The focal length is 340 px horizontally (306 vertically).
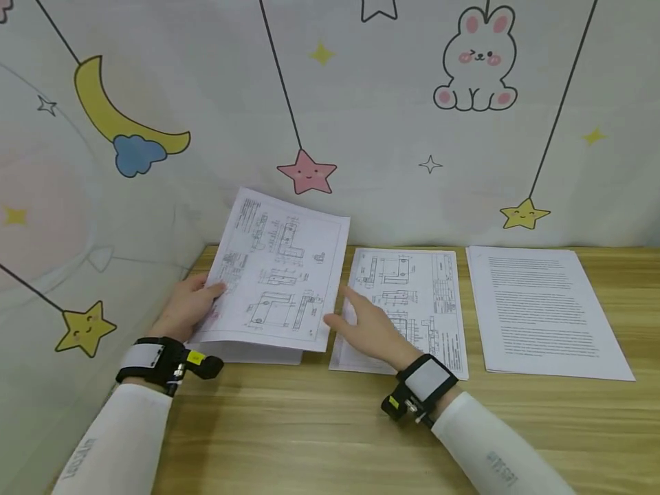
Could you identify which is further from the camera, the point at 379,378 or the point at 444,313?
the point at 444,313

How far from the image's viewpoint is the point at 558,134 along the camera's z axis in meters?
0.468

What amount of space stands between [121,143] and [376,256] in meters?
0.494

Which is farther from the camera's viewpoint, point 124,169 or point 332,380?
point 124,169

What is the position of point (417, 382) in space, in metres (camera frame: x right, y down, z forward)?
(0.101, 0.173, 0.378)

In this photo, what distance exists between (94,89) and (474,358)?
0.736m

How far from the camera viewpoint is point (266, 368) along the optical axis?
54.5 cm

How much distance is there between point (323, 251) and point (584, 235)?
1.696 ft

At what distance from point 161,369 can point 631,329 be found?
2.274 ft

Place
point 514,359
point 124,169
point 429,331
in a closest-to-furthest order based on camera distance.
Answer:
1. point 514,359
2. point 429,331
3. point 124,169

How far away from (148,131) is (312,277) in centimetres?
39.4

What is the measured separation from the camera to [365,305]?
1.588ft

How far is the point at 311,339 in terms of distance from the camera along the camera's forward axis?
0.505 m

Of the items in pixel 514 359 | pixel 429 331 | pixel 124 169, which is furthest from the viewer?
pixel 124 169

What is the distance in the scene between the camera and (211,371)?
479 millimetres

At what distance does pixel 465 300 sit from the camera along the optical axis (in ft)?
1.922

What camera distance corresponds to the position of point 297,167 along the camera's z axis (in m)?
0.608

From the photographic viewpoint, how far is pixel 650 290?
0.538 m

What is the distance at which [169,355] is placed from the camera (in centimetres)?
45.0

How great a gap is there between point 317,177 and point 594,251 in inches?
23.05

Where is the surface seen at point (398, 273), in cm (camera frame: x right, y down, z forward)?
(13.6, 5.9, 66.0)

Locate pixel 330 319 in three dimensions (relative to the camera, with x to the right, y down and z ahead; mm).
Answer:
(1, 114, 486)

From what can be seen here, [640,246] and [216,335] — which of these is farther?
[640,246]
